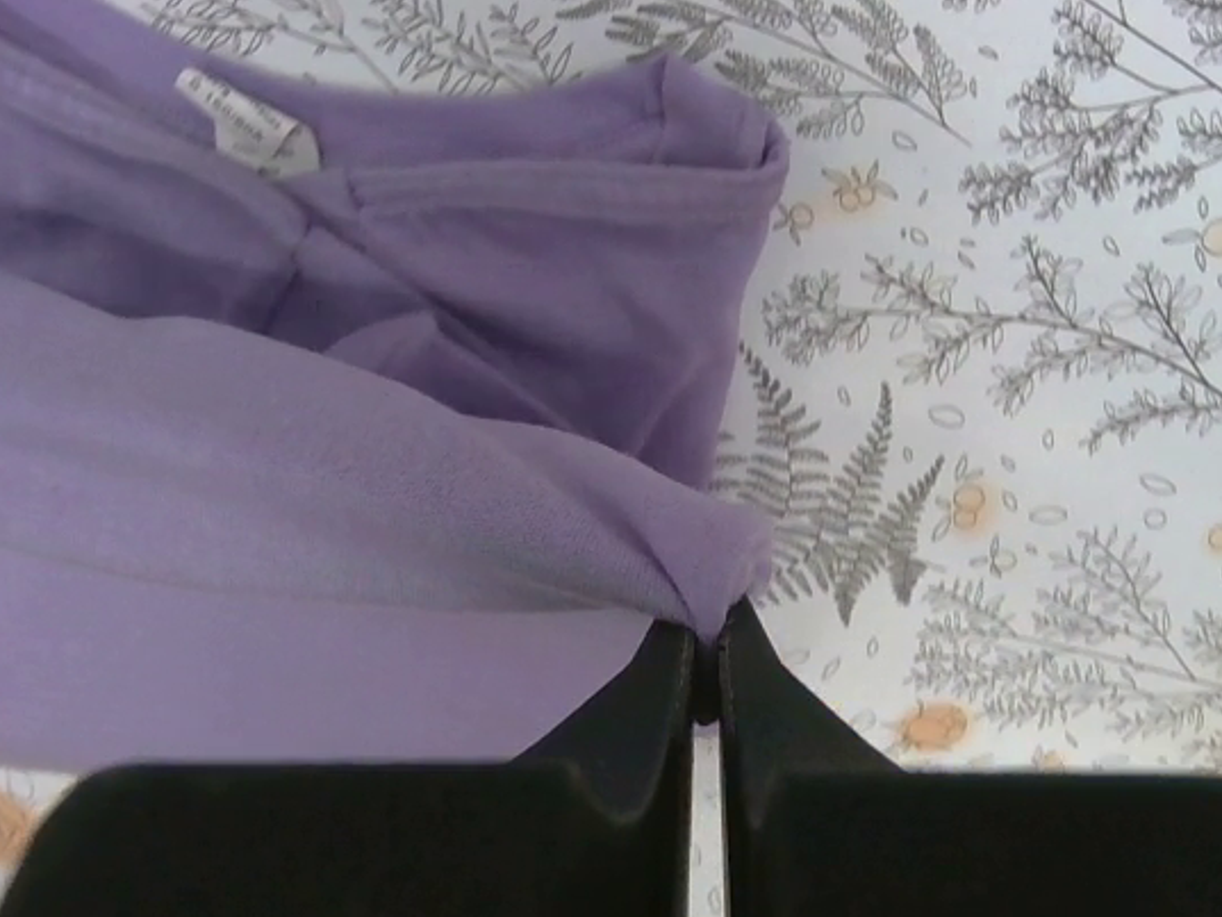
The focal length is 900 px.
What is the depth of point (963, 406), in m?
0.249
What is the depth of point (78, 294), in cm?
22.3
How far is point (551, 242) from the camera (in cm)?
21.9
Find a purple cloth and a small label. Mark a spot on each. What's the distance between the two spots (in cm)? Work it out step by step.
Purple cloth: at (265, 551), depth ≈ 16.9 cm
Small label: at (265, 139), depth ≈ 22.0 cm
Offset across the image ≈ 10.2 cm
Depth offset = 22.0 − 16.9 = 5.1 cm
Total distance = √(offset across the image² + depth offset²) = √(10.2² + 5.1²) = 11.4 cm
